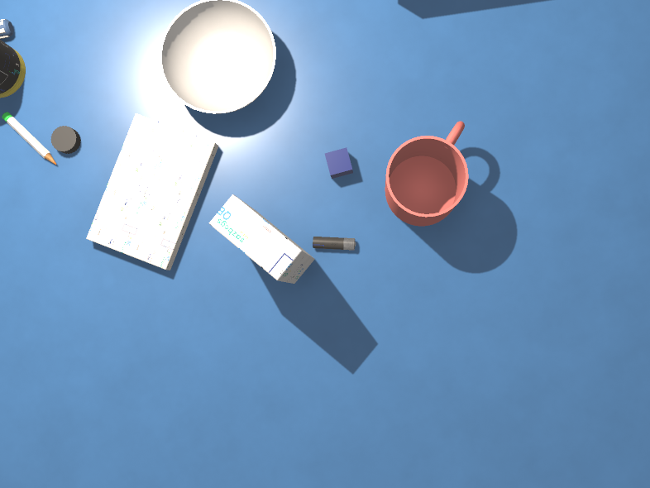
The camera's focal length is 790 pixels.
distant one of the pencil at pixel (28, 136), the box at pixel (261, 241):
The pencil
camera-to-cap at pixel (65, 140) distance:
0.978 m
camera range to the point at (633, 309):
0.934 m
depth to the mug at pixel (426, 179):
0.956 m
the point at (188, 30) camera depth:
0.965 m
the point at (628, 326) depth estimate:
0.933 m
